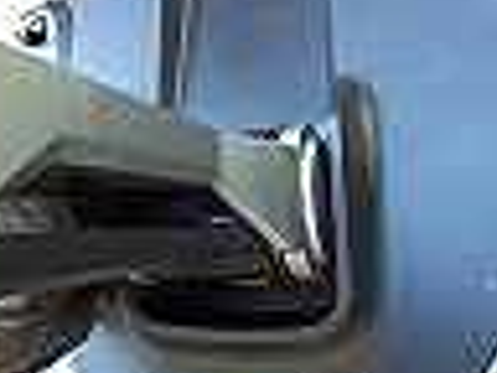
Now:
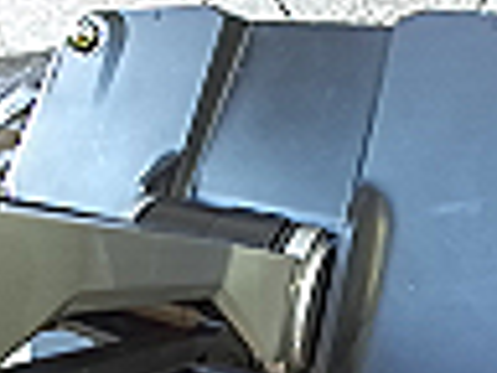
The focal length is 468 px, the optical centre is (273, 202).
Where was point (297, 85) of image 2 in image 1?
[251, 16]
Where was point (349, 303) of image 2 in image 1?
[354, 193]
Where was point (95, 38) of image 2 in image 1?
[43, 29]
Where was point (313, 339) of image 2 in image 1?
[327, 230]
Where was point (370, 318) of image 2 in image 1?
[377, 201]
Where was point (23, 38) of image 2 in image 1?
out of view
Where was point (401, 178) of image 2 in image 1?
[372, 63]
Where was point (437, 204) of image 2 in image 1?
[413, 76]
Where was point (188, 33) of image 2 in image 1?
out of view
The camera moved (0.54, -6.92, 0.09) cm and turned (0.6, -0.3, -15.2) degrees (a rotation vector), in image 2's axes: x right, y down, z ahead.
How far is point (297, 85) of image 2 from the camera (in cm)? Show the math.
In image 1: (251, 16)
Lens distortion: small
Without the rotation = (251, 16) rotated by (-0.6, 0.3, 15.2) degrees = (302, 23)
Shift in y = 23 - 85 = -62 px
Pixels from centre = 23 - 202 = -179 px
Depth = (focal length · move down - pixels from centre · move ahead) / shift = (468 · (-6.92) - (-179) · 0.09) / (-62) = (-3238.56 - (-16.11)) / (-62) = -3222.45 / (-62) = 52.0 cm
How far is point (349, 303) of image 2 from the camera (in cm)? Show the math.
In image 1: (354, 193)
Lens distortion: small
Without the rotation = (354, 193) rotated by (-0.6, 0.3, 15.2) degrees = (355, 220)
Shift in y = 220 - 303 = -83 px
Pixels from centre = 220 - 202 = 18 px
Depth = (focal length · move down - pixels from centre · move ahead) / shift = (468 · (-6.92) - 18 · 0.09) / (-83) = (-3238.56 - 1.62) / (-83) = -3240.18 / (-83) = 39.0 cm
